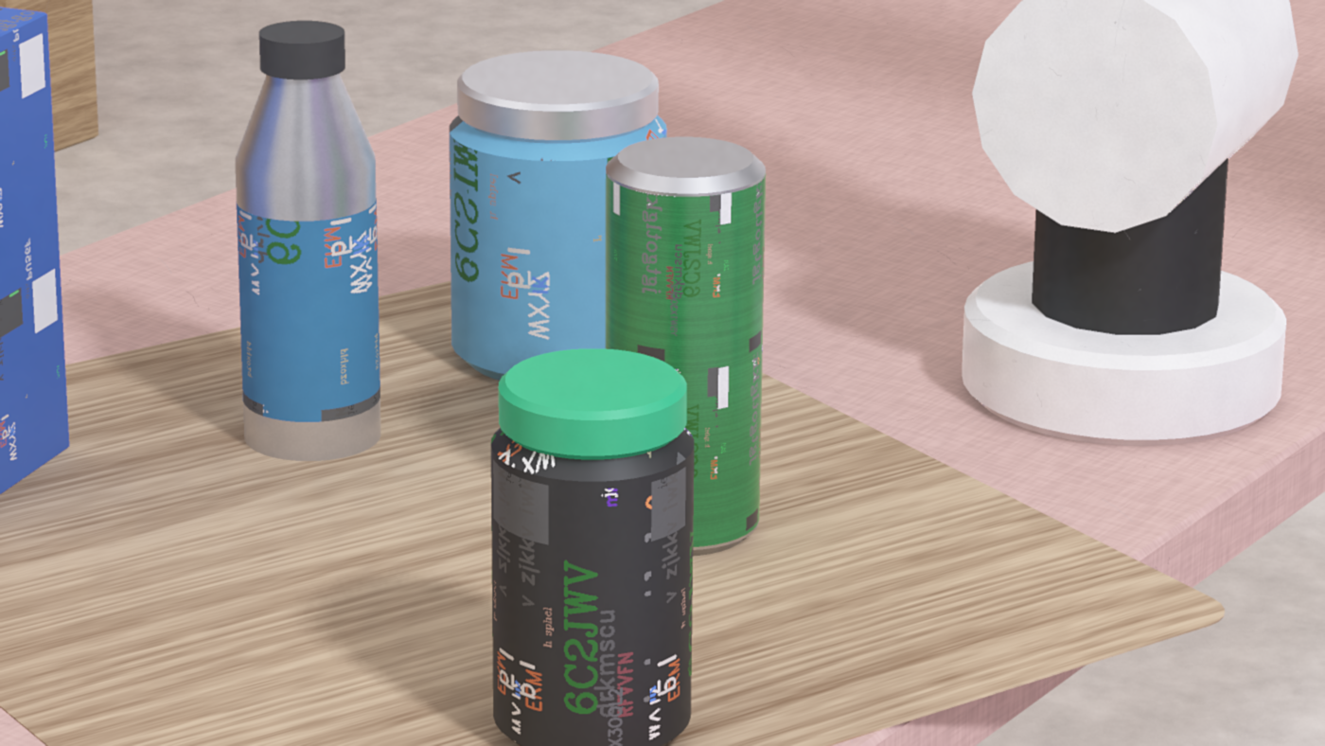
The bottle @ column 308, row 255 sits 4 ft from the camera.
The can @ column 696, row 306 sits 4 ft from the camera.
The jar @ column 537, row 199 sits 5 ft from the camera.
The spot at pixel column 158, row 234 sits 5 ft from the camera.
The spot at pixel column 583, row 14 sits 15 ft from the camera.
